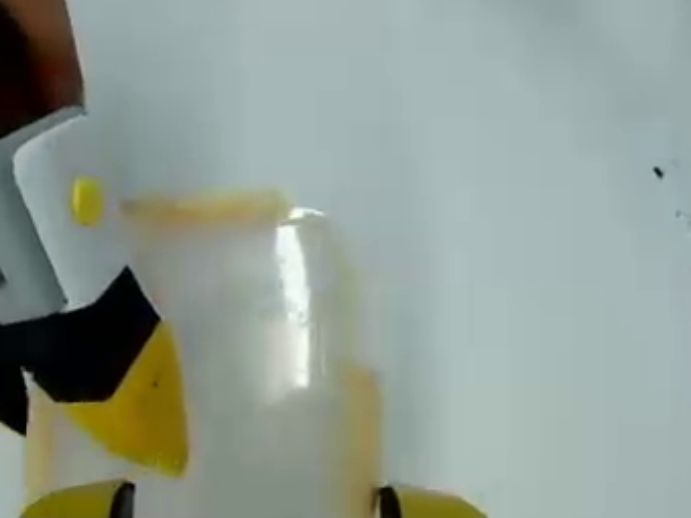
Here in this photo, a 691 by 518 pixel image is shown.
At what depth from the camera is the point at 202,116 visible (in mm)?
248

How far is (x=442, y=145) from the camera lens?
250 mm

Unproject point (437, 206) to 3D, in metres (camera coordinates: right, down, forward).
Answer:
(0.052, -0.029, 0.235)

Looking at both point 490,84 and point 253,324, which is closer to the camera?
point 253,324

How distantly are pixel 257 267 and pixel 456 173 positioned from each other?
4.97 inches

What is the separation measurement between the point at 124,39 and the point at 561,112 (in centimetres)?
33.2

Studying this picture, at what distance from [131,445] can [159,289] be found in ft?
0.457

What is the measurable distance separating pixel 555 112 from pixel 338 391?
0.242m

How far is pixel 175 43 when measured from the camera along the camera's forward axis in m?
0.274

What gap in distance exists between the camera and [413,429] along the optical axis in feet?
0.631

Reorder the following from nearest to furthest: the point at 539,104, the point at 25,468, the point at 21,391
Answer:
the point at 21,391
the point at 25,468
the point at 539,104

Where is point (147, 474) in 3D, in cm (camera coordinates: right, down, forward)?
(-9.2, 10.5, 17.3)

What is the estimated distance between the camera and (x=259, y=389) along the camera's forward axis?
0.636ft

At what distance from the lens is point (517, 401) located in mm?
201

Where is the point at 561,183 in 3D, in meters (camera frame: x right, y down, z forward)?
(0.141, -0.050, 0.249)

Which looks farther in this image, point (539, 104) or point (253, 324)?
point (539, 104)

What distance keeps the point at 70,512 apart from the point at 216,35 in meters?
0.308

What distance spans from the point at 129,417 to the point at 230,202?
6.50 inches

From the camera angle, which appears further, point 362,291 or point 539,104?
point 539,104

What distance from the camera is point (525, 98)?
273 millimetres

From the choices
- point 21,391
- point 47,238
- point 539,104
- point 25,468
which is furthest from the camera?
point 539,104

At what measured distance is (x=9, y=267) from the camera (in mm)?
50

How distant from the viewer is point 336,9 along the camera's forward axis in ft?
0.963
